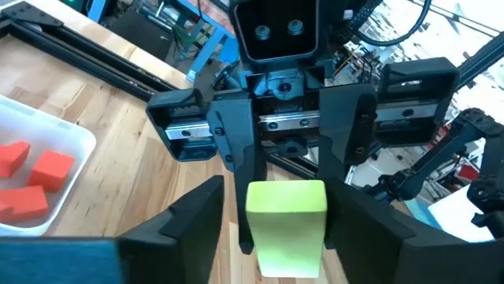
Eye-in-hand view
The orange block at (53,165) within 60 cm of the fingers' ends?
Yes.
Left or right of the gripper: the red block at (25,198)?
Left.
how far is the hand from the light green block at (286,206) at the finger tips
0.009 m.
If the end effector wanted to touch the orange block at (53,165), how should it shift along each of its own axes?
0.231 m to the left, 0.061 m down, 0.155 m forward.
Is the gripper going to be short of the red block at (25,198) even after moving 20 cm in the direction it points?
No.
